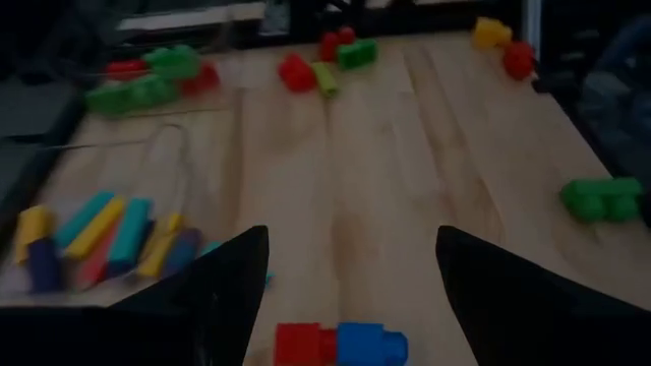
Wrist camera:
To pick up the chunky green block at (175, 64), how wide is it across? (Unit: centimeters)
4.2 cm

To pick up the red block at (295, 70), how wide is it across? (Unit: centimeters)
6.5 cm

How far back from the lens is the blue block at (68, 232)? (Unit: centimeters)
36.7 cm

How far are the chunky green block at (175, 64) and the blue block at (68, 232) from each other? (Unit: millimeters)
271 mm

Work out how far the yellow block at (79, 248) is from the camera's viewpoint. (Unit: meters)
0.354 m

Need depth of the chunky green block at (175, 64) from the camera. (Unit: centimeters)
48.8 cm

